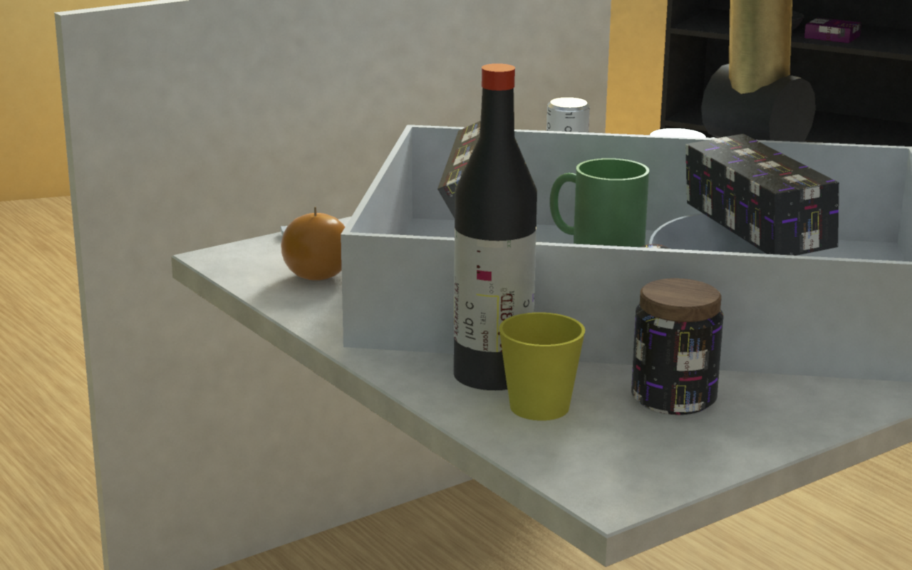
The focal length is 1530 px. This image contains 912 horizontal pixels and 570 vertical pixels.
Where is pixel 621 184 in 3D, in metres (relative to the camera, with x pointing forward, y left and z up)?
(1.690, -0.183, 0.111)

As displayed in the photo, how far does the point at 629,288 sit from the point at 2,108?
2670 millimetres

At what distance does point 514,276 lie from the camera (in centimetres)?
140.4

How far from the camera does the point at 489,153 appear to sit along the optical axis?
137.6cm

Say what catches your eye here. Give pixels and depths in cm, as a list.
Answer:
- mug [605, 203]: 169.9 cm
- bottle [492, 238]: 138.6 cm

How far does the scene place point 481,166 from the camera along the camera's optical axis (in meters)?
1.379

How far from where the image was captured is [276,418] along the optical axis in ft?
7.389

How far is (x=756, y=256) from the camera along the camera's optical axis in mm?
1442

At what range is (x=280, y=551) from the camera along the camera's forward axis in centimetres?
231.6

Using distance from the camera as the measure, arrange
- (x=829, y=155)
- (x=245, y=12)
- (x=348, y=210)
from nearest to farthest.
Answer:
(x=829, y=155), (x=245, y=12), (x=348, y=210)

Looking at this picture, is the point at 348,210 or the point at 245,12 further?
the point at 348,210

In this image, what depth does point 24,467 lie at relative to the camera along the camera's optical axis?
2.554 m

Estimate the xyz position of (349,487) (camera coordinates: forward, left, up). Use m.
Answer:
(2.376, 0.166, -0.315)

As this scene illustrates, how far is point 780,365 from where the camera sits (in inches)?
58.21

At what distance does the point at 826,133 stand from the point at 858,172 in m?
1.296

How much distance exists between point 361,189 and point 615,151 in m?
0.508

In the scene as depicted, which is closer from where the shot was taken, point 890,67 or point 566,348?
point 566,348

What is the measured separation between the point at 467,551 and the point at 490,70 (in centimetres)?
113.1
